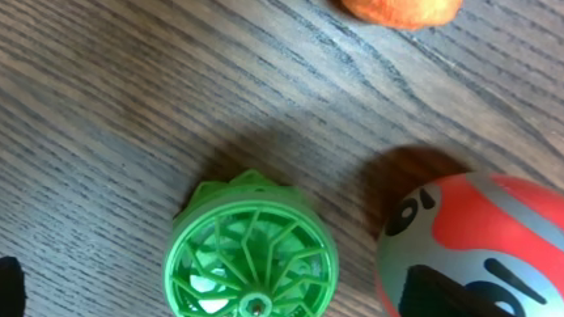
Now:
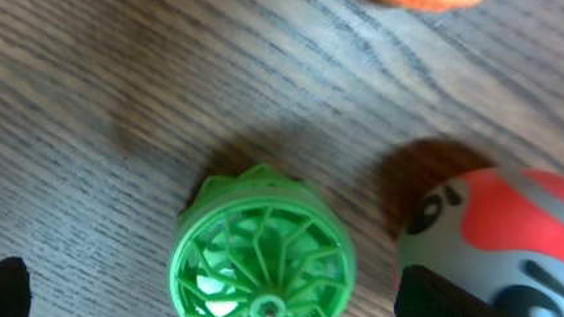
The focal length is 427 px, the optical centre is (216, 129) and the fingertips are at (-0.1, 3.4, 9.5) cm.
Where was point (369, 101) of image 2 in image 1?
[352, 111]
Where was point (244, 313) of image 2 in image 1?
[233, 310]
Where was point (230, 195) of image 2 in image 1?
[221, 200]
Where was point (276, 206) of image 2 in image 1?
[264, 210]
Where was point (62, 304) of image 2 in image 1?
[63, 303]
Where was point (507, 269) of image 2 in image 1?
[473, 266]
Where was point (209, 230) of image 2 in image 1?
[201, 232]
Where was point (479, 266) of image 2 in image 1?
[449, 264]
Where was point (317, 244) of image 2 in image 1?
[302, 245]
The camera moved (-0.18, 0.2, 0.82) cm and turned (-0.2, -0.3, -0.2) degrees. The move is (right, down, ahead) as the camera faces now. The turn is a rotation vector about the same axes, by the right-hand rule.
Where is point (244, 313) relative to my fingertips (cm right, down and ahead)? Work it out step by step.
Match in image 1: (233, 310)
Lens distortion: small
Corrected for the turn = (233, 310) rotated by (0.2, 0.3, 0.2) degrees = (235, 308)
Shift in x = 235 - 244 = -9 px, too small to triangulate
Estimated depth ~ 11.3 cm
Right of the camera = (x - centre x) * depth / focal length = (244 - 216) * 11.3 / 427 = 0.7 cm
Down from the camera = (y - centre y) * depth / focal length = (313 - 129) * 11.3 / 427 = 4.9 cm
From the fingertips = (right, down, depth) - fingertips = (0.7, 4.9, 11.3) - (-0.1, 3.4, 9.5) = (0.8, 1.5, 1.8) cm
Between the fingers? no
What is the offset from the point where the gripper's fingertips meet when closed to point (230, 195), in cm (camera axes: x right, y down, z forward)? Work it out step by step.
Match in image 1: (221, 200)
Lens distortion: small
Corrected for the turn = (221, 200) rotated by (0.2, 0.3, 0.2) degrees = (223, 198)
Shift in x = 223 - 230 = -7 px, too small to triangulate
Estimated depth ~ 11.2 cm
Right of the camera = (x - centre x) * depth / focal length = (230 - 216) * 11.2 / 427 = 0.4 cm
Down from the camera = (y - centre y) * depth / focal length = (195 - 129) * 11.2 / 427 = 1.7 cm
From the fingertips = (right, down, depth) - fingertips = (0.4, 1.7, 11.2) - (-0.1, 3.4, 9.5) = (0.5, -1.7, 1.7) cm
Between the fingers? no
